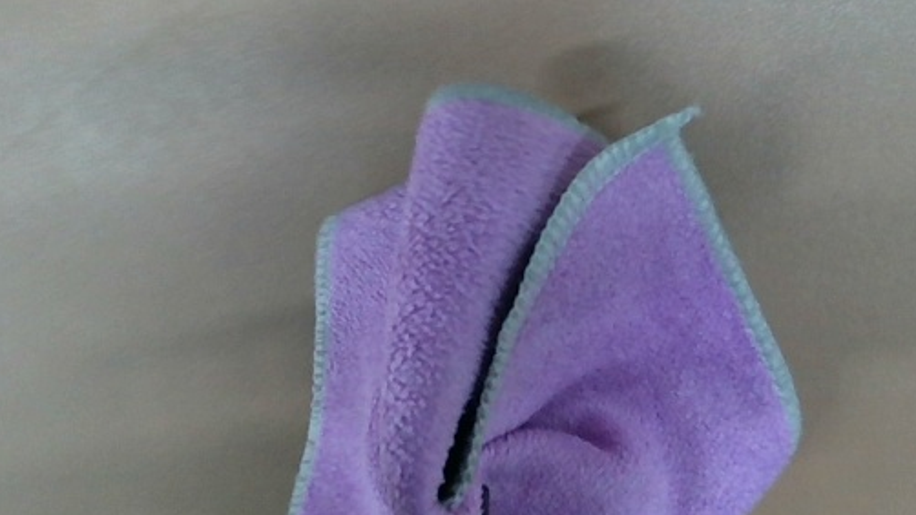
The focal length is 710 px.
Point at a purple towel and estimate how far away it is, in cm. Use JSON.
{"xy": [548, 273], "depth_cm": 14.2}
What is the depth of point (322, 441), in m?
0.17
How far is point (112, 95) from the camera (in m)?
0.21
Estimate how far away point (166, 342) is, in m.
0.24
